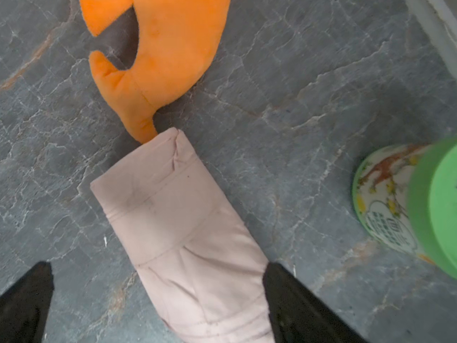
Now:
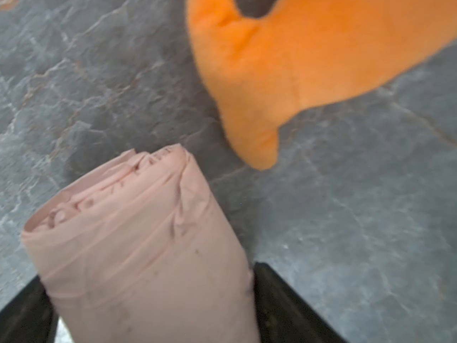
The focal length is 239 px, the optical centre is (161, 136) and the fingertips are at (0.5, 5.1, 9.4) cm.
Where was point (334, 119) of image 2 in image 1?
[190, 114]
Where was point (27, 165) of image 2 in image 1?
[20, 175]
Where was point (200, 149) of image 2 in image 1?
[120, 145]
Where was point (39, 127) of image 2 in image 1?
[26, 151]
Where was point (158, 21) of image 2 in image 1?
[88, 81]
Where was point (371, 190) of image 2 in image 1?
[220, 150]
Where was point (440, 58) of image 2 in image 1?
[235, 74]
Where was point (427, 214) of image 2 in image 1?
[254, 158]
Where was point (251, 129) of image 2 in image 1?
[133, 121]
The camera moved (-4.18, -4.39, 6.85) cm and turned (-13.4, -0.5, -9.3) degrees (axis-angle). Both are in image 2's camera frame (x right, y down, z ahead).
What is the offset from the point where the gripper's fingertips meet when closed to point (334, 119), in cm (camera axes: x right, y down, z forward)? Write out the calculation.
Match in image 1: (190, 114)
Lens distortion: small
With the camera's turn undone = (190, 114) rotated by (13.4, 0.5, 9.3) degrees = (202, 61)
Shift in x = 202 − 334 = -132 px
Pixels from centre = 202 − 161 = 41 px
Depth = (focal length × move right − pixels from centre × move ahead) / shift = (239 × (-4.18) − 41 × 6.85) / (-132) = (-999.02 − 280.85) / (-132) = -1279.87 / (-132) = 9.7 cm
Right of the camera = (x − centre x) × depth / focal length = (334 − 161) × 9.7 / 239 = 7.0 cm
Down from the camera = (y − centre y) × depth / focal length = (119 − 136) × 9.7 / 239 = -0.7 cm
From the fingertips = (right, down, depth) − fingertips = (7.0, -0.7, 9.7) − (0.5, 5.1, 9.4) = (6.5, -5.8, 0.3) cm
Between the fingers? no
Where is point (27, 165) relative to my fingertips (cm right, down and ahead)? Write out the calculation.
Match in image 1: (20, 175)
Lens distortion: small
With the camera's turn undone = (20, 175) rotated by (13.4, 0.5, 9.3) degrees = (23, 96)
Shift in y = 96 − 165 = -69 px
Pixels from centre = 96 − 136 = -40 px
Depth = (focal length × move down − pixels from centre × move ahead) / shift = (239 × (-4.39) − (-40) × 6.85) / (-69) = (-1049.21 − (-274)) / (-69) = -775.21 / (-69) = 11.2 cm
Right of the camera = (x − centre x) × depth / focal length = (27 − 161) × 11.2 / 239 = -6.3 cm
Down from the camera = (y − centre y) × depth / focal length = (165 − 136) × 11.2 / 239 = 1.4 cm
From the fingertips = (right, down, depth) − fingertips = (-6.3, 1.4, 11.2) − (0.5, 5.1, 9.4) = (-6.8, -3.7, 1.8) cm
Between the fingers? no
